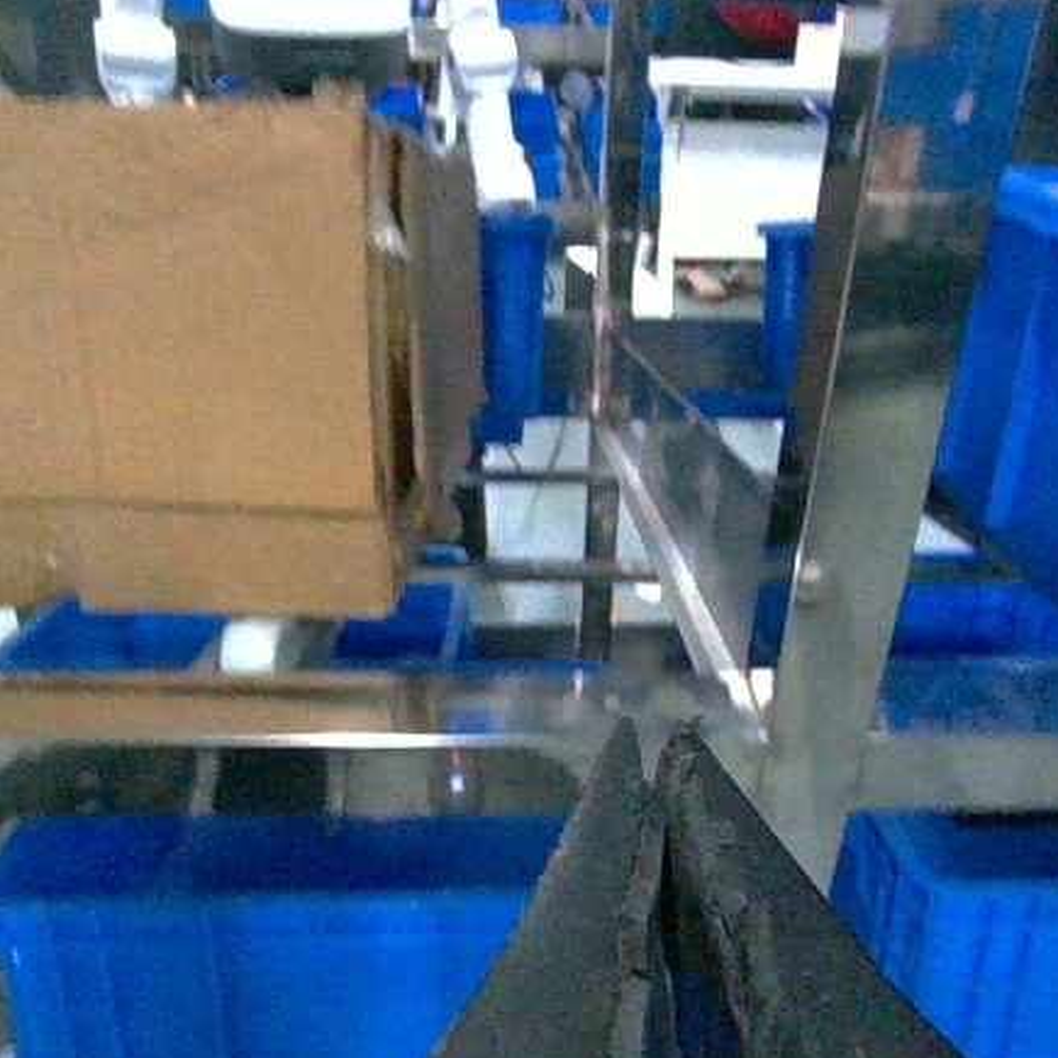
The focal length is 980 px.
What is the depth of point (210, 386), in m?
0.358
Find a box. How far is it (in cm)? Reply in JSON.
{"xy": [84, 335], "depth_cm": 34.5}
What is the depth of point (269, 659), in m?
0.402
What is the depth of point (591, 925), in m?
0.069
